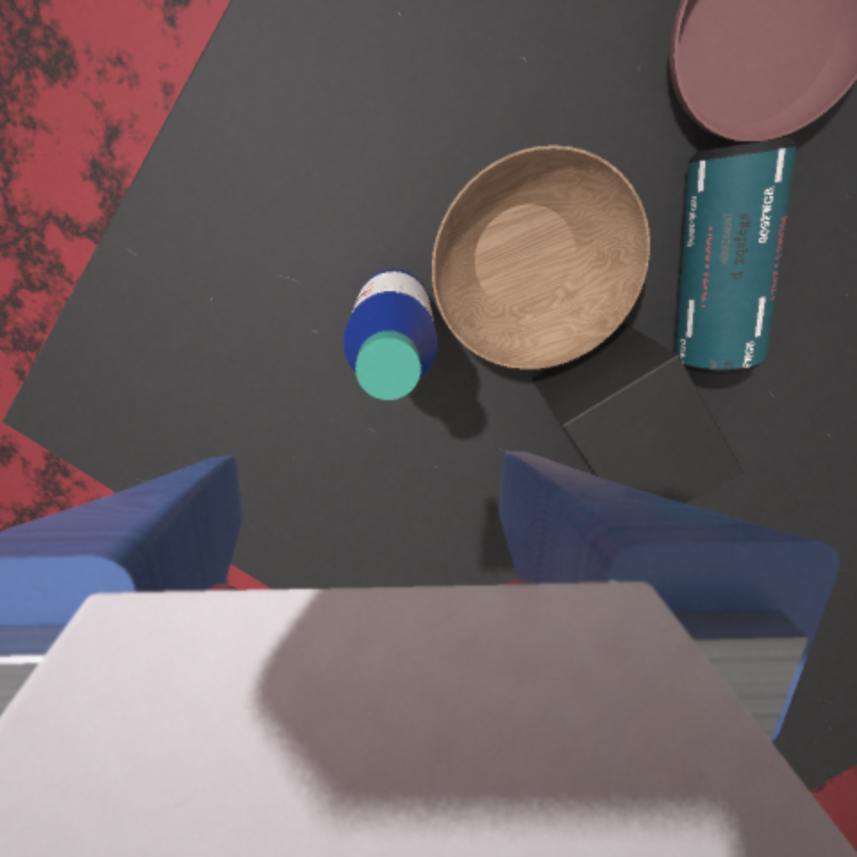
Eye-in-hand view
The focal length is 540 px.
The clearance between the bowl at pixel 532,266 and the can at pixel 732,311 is 34 millimeters.
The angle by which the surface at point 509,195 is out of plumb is 44°.
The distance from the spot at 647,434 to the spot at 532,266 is 136 millimeters.
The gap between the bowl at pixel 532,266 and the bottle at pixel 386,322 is 5 millimeters.
